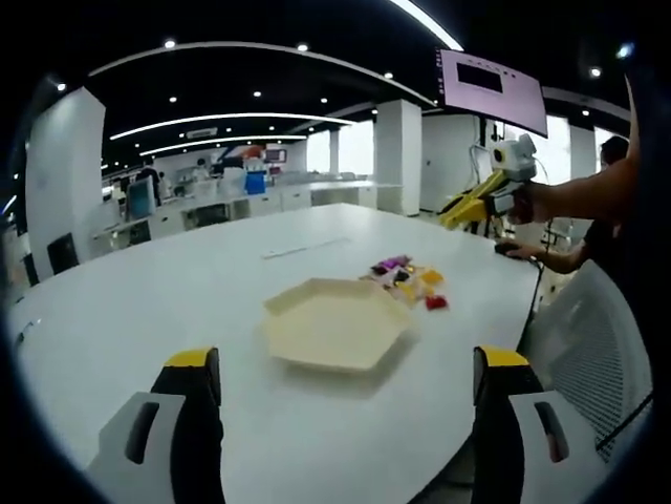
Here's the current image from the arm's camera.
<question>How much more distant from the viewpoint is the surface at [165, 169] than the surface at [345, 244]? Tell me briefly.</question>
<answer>It's 3.86 m deeper.</answer>
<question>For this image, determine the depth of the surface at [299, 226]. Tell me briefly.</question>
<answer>0.90 m, roughly.</answer>
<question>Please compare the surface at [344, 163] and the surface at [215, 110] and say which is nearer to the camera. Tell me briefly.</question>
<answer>The surface at [215, 110] is the nearer one.</answer>
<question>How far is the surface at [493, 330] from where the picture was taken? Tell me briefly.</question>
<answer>The surface at [493, 330] sits about 0.29 m away.</answer>
